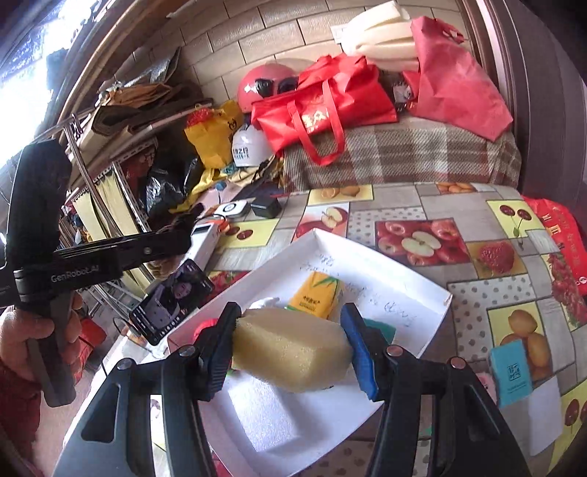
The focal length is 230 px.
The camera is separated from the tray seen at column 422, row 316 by 24.3cm.
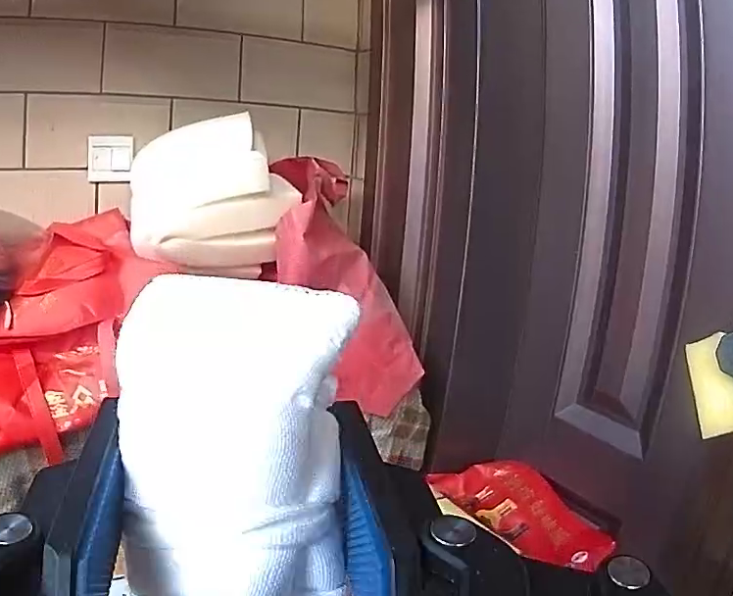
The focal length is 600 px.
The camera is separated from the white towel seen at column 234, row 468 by 8.6cm.
